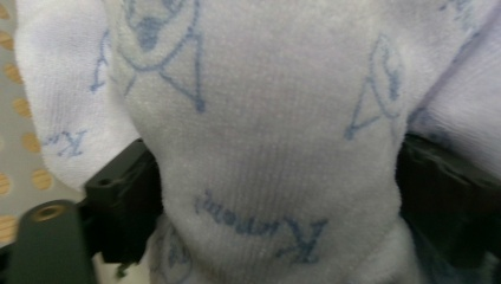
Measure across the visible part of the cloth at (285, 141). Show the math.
Physical size ≈ 13.8 cm
Edge pixels: (43, 141), (495, 141)
Size in pixels = 495 - 43 = 452 px
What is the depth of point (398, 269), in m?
0.069
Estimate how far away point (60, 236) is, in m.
0.056
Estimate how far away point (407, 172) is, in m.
0.079
